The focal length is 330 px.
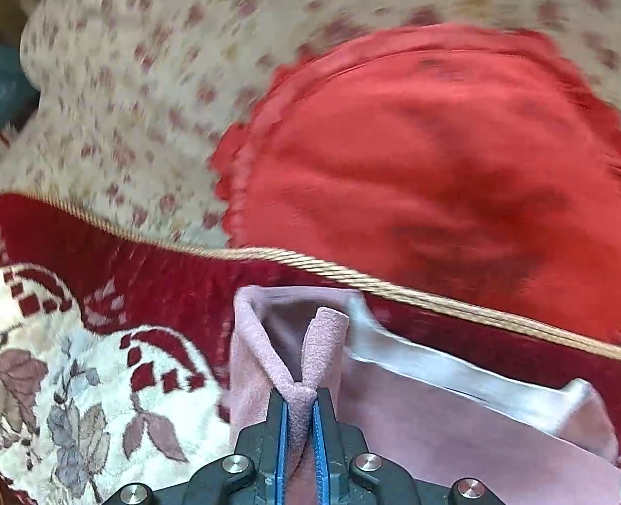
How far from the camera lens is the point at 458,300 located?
0.642 ft

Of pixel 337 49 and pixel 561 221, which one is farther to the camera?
pixel 337 49

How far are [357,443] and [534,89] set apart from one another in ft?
0.72

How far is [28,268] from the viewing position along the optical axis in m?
0.34

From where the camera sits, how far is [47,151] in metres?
0.44

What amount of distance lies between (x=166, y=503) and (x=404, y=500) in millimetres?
55

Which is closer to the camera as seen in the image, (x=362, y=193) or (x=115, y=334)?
(x=362, y=193)

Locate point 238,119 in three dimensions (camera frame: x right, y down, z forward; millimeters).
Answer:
(-72, -141, 320)

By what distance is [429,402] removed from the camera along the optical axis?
188 millimetres

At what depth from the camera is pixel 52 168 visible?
41.3 cm

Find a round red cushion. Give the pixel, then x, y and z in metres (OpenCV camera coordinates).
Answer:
(440,165), at (0.077, -0.054, 0.182)

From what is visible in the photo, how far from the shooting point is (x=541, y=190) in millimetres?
162

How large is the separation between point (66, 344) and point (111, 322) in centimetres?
8.8

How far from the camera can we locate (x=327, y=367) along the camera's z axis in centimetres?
12.6

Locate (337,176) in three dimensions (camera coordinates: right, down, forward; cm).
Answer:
(1.8, -5.0, 21.5)

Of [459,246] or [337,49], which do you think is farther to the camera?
[337,49]

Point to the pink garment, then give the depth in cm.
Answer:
(451, 448), 17.9 cm

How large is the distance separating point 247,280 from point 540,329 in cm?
22.3

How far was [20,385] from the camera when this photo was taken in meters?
0.30
